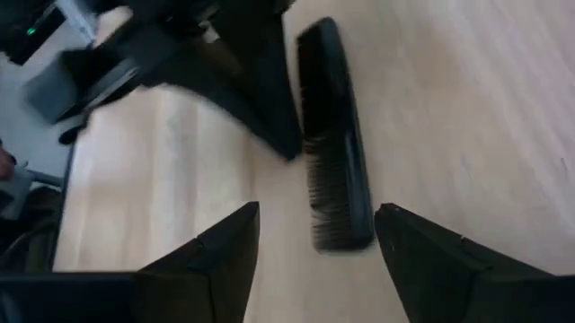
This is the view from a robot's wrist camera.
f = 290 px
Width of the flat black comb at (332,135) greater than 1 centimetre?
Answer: Yes
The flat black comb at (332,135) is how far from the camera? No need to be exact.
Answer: 14 centimetres
